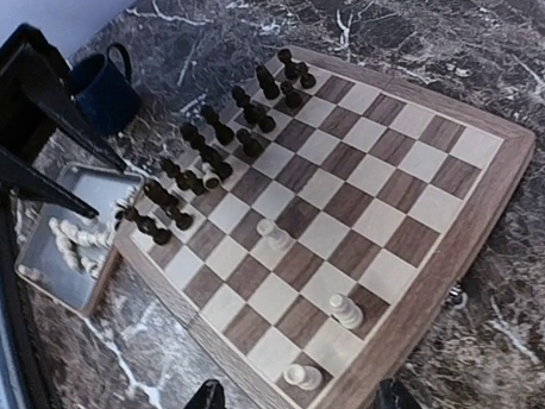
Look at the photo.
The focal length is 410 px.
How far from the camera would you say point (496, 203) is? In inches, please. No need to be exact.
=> 10
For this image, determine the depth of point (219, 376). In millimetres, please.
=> 313
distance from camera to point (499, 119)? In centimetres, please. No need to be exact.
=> 29
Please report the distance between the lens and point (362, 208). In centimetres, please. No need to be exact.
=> 30
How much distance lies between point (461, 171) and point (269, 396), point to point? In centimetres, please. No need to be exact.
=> 21
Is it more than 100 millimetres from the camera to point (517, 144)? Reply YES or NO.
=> YES
